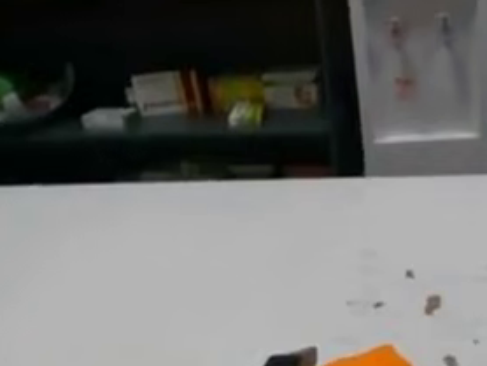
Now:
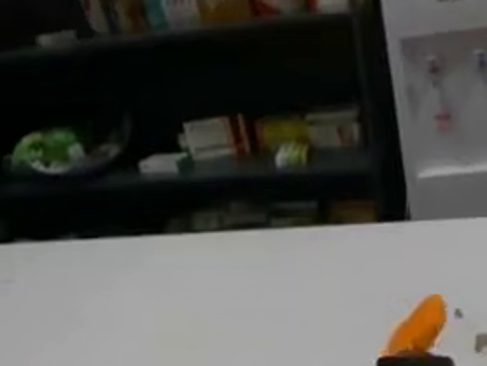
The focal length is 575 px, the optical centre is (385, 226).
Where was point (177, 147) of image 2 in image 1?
[124, 102]
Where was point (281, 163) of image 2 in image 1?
[234, 123]
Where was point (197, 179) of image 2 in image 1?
[145, 136]
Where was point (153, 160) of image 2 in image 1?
[97, 114]
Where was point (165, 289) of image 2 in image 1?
[89, 241]
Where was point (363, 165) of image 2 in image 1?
[320, 129]
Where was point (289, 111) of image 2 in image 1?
[245, 69]
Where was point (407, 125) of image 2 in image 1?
[366, 88]
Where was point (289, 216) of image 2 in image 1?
[242, 179]
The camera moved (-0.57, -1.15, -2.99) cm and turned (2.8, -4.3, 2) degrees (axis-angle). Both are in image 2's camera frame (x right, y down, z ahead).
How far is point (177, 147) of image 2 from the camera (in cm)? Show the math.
Same point in image 1: (124, 102)
Lens distortion: small
Without the rotation = (124, 102) rotated by (-2.8, 4.3, -2) degrees = (173, 142)
Disparity in y = 142 - 147 = -5 px, too small to triangulate
Depth by eye: about 183.2 cm
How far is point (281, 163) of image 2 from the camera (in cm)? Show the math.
Same point in image 1: (234, 123)
Lens distortion: small
Without the rotation = (234, 123) rotated by (-2.8, 4.3, -2) degrees = (277, 158)
Disparity in y = 158 - 163 = -5 px, too small to triangulate
Depth by eye: about 153.9 cm
